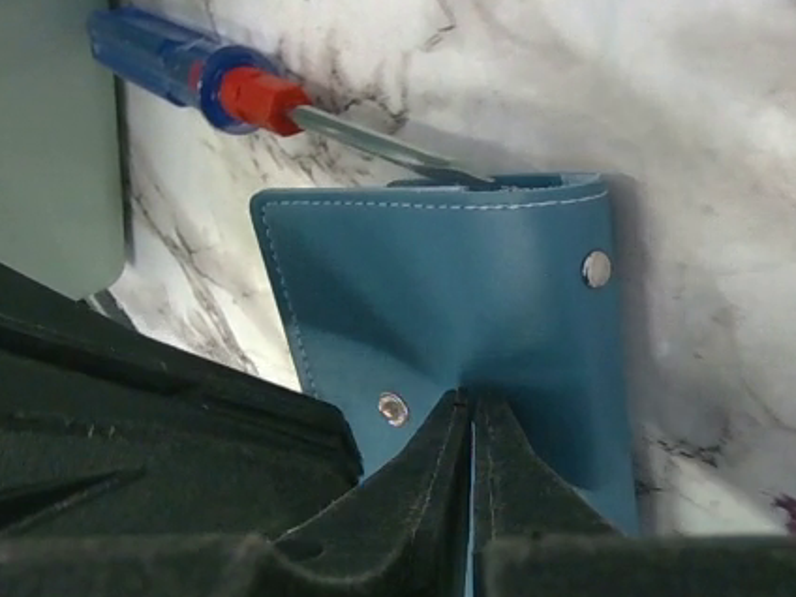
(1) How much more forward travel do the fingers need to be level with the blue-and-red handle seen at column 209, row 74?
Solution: about 92 millimeters
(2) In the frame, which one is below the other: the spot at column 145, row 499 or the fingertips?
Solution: the spot at column 145, row 499
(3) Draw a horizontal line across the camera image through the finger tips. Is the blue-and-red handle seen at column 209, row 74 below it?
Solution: no
